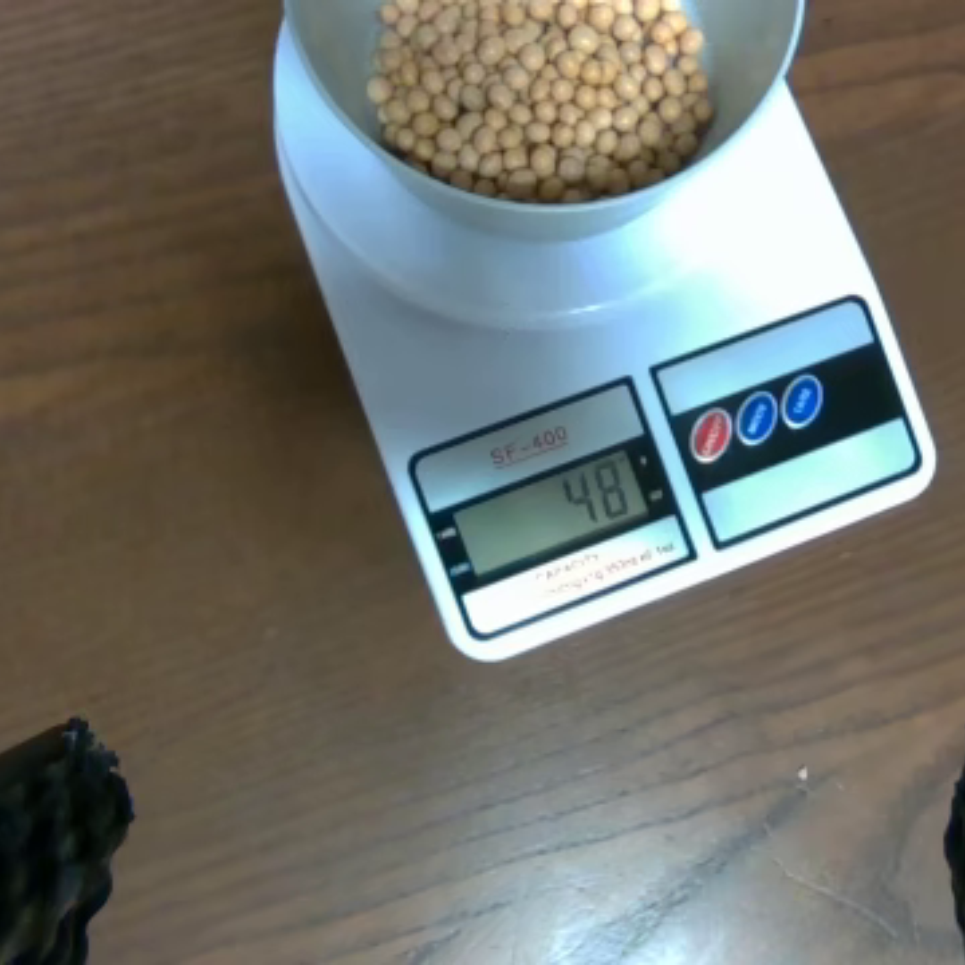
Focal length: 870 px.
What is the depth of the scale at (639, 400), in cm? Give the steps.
True size ≈ 15.2 cm
Opposite edges: (349, 361), (830, 186)
Size in the image = √((830 − 349)² + (361 − 186)²) = 512 px
Depth = focal length × true size / size in the image = 870 × 15.2 / 512 = 25.8 cm
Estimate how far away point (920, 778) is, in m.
0.263
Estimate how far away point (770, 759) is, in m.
0.261
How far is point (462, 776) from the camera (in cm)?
25.3
